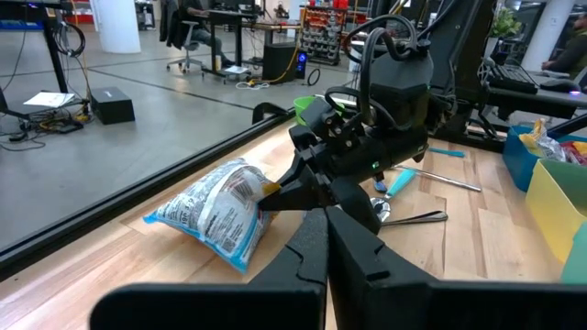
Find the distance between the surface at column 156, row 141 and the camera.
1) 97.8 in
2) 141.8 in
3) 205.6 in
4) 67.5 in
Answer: 1
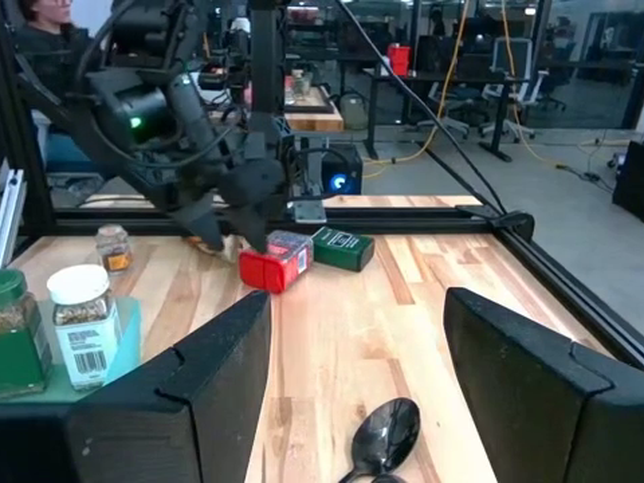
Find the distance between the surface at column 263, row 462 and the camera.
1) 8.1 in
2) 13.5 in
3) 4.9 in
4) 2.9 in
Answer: 2
